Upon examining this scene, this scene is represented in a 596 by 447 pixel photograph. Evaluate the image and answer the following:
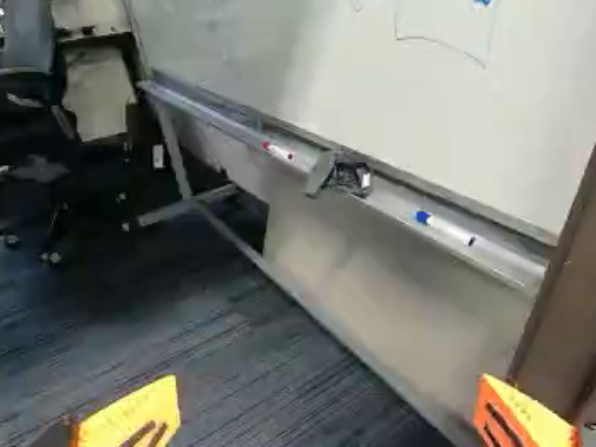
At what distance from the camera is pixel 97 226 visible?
7.078ft

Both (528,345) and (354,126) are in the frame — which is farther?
(354,126)

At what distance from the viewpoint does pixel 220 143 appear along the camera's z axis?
226.7 cm

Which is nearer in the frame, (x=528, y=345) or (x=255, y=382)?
(x=528, y=345)

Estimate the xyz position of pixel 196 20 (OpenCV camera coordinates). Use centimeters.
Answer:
(-28.8, -56.9, 127.8)

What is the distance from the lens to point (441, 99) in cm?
64.5

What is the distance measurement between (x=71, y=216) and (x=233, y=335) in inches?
51.68

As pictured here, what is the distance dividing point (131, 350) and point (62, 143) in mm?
1008

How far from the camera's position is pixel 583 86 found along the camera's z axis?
0.472 metres

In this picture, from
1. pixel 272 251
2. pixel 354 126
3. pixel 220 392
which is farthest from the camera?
pixel 272 251

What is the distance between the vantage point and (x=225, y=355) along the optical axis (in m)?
1.328

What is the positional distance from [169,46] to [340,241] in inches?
36.40

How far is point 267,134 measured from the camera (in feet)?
3.781

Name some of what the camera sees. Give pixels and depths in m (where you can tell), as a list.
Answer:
- office chair (24, 64)
- wheeled whiteboard (337, 29): 0.792 m

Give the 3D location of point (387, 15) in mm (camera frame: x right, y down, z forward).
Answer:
(142, -320, 685)

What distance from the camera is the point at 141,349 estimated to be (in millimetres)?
1388

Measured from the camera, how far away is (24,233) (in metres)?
2.161

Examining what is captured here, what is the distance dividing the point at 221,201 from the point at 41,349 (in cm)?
115.5
